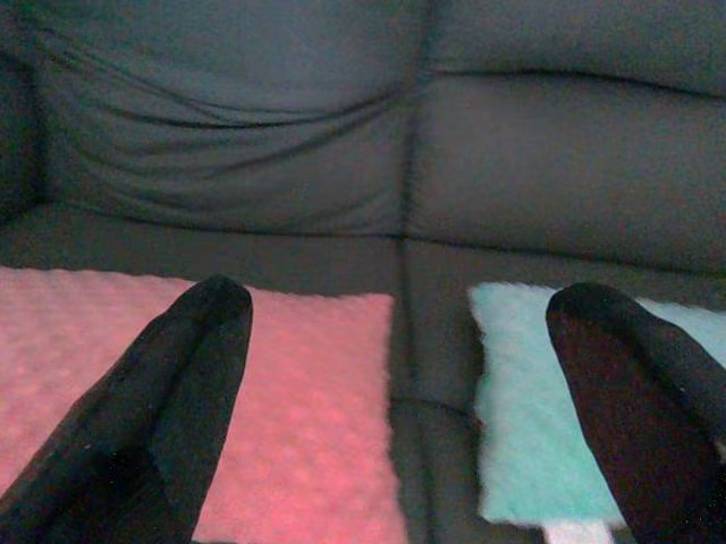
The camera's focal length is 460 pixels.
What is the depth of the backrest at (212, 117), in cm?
59.8
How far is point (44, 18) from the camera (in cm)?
54.5
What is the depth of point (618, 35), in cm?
57.2
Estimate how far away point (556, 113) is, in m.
0.615
